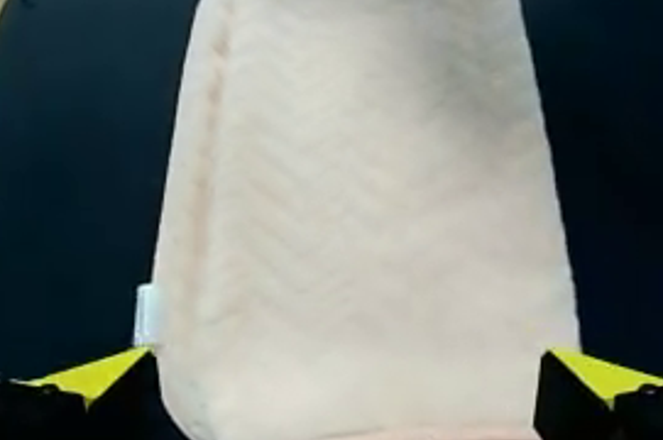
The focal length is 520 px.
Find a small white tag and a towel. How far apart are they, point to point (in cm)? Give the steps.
Small white tag: at (143, 311), depth: about 22.9 cm
Towel: at (358, 167), depth: about 24.5 cm
Offset across the image: about 12.4 cm
Depth offset = 24.5 - 22.9 = 1.6 cm
Distance = sqrt(offset across the image^2 + depth offset^2) = sqrt(12.4^2 + 1.6^2) = 12.5 cm
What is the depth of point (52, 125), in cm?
27.8
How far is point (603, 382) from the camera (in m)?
0.082
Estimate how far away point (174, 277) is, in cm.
22.9
